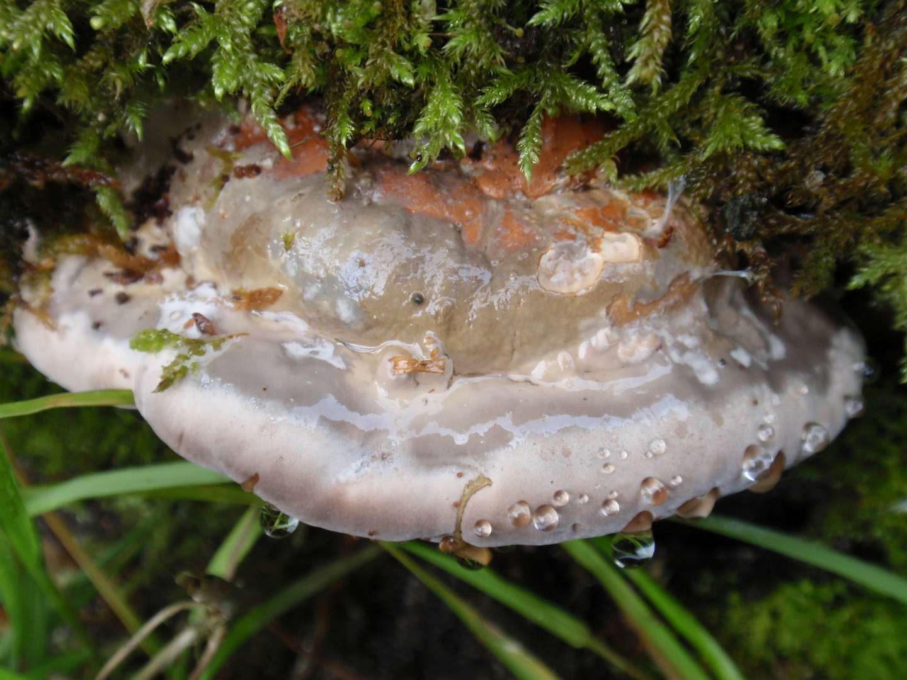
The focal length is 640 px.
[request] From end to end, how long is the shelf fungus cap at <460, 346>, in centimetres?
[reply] about 10.7 cm
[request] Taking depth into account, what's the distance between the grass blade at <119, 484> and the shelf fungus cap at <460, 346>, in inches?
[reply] about 2.3 in
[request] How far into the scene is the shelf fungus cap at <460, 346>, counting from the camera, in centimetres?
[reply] about 8.5 cm
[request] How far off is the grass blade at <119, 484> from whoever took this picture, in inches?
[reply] about 3.9 in
